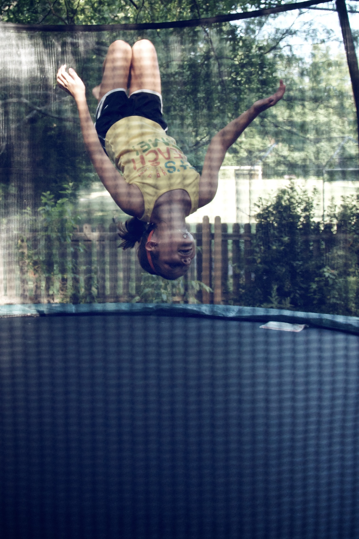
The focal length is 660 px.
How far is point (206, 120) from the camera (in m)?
3.204
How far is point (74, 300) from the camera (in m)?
3.694
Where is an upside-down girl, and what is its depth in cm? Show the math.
Position in the image: (149, 155)
Opposite edges: (114, 43), (186, 270)
Size in pixels = sqrt((186 - 114)^2 + (270 - 43)^2) = 238 px
Actual size ≈ 99.9 cm
Depth = focal length * actual size / size in pixels = 660 * 99.9 / 238 = 277.0 cm
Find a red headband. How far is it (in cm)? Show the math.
Position in the image: (149, 253)
Opposite edges: (151, 231), (156, 274)
Size in pixels = sqrt((156 - 151)^2 + (274 - 231)^2) = 43 px
Actual size ≈ 18.8 cm
Depth = focal length * actual size / size in pixels = 660 * 18.8 / 43 = 288.6 cm
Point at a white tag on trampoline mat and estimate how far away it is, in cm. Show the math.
Position in the image: (284, 326)
Opposite edges: (260, 325), (308, 326)
Size in pixels = sqrt((308 - 260)^2 + (326 - 325)^2) = 48 px
Actual size ≈ 23.5 cm
Depth = focal length * actual size / size in pixels = 660 * 23.5 / 48 = 323.1 cm
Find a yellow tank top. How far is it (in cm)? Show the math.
Position in the image: (151, 161)
Opposite edges: (114, 123), (196, 208)
Size in pixels = sqrt((196 - 114)^2 + (208 - 123)^2) = 118 px
Actual size ≈ 49.0 cm
Depth = focal length * actual size / size in pixels = 660 * 49.0 / 118 = 274.1 cm
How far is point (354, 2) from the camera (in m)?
2.743
